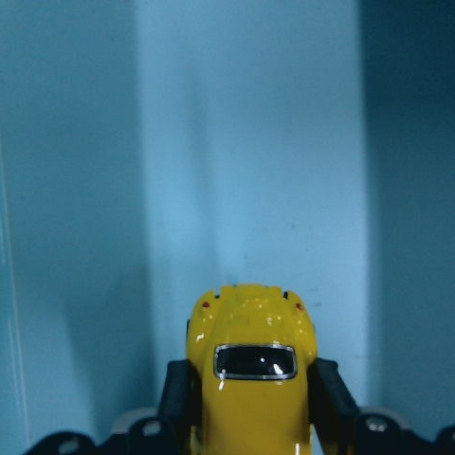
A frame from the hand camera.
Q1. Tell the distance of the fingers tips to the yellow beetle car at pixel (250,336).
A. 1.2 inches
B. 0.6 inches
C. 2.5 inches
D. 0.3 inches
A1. A

